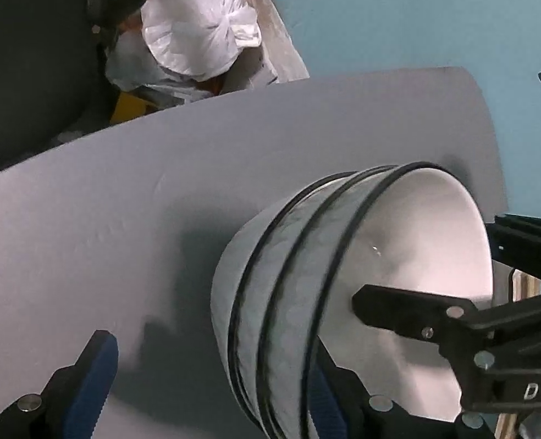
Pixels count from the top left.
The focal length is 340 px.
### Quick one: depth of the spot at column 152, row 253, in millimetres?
Roughly 144 mm

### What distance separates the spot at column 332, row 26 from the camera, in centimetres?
Roughly 44.2 cm

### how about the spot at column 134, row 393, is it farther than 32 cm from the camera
No

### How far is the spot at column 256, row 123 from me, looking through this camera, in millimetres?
Roughly 171 mm

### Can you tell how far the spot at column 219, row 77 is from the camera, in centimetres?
Roughly 61.8 cm

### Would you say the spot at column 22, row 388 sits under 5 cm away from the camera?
No

